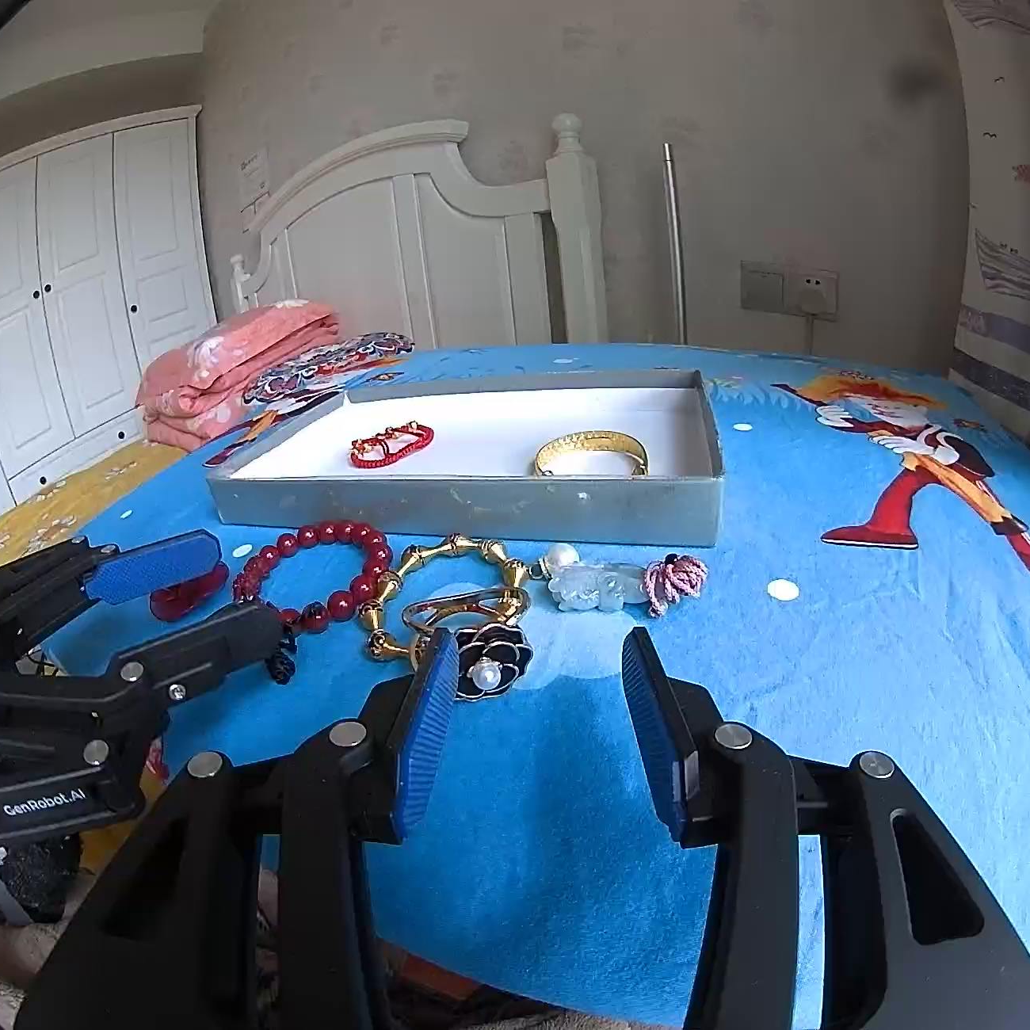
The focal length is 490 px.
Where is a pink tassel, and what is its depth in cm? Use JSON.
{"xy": [678, 577], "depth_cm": 16.2}
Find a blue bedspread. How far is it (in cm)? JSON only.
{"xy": [542, 878], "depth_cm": 9.4}
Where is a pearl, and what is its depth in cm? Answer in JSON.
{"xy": [485, 673], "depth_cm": 14.1}
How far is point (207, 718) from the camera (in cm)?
13.9
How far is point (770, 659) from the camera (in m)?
0.143
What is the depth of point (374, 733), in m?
0.080
